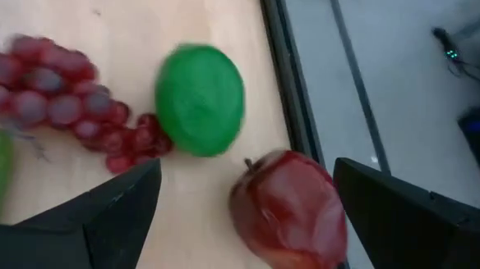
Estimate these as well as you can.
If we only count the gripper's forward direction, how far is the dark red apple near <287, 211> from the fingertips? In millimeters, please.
About 39 mm, forward only.
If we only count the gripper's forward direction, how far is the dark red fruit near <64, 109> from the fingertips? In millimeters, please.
About 54 mm, forward only.
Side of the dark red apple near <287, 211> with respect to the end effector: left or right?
Pretty sure it's right.
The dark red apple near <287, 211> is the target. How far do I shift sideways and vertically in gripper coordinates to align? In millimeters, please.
Shift 30 mm to the right and 53 mm down.
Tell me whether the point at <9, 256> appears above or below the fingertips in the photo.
The point at <9, 256> appears below the fingertips in the photo.
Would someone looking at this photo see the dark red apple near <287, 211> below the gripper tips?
Yes.
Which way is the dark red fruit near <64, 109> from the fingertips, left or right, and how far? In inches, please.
Looks like 4.1 in to the left.
